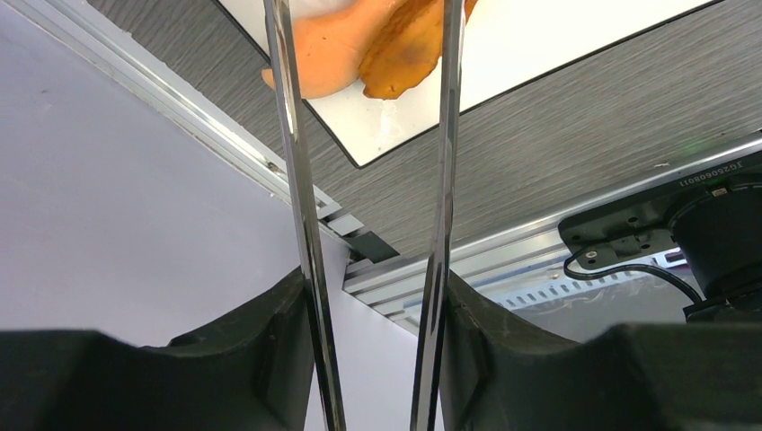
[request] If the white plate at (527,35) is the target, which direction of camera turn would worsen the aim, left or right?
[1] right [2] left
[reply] 2
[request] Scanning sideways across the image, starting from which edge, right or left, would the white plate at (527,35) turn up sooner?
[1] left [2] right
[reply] 2
